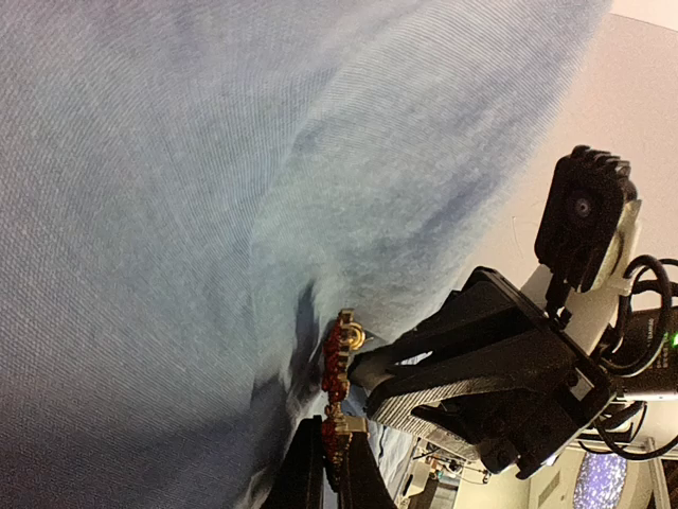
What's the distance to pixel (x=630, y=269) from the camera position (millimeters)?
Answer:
115
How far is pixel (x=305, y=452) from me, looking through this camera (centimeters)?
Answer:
7.4
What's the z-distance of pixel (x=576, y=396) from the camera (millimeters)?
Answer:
118
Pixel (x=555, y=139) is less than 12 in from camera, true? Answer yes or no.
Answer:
No
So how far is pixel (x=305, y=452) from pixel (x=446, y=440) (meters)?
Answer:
0.082
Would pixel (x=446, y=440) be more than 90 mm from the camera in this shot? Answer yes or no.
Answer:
Yes
